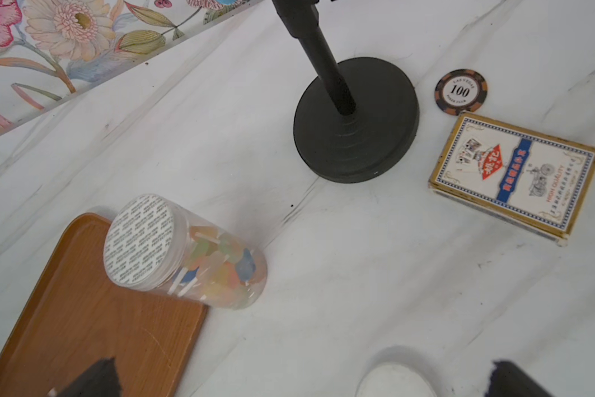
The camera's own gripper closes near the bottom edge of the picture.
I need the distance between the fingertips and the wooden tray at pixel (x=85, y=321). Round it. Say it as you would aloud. Thirty-six centimetres.
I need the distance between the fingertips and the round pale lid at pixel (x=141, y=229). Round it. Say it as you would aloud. Seventeen centimetres.
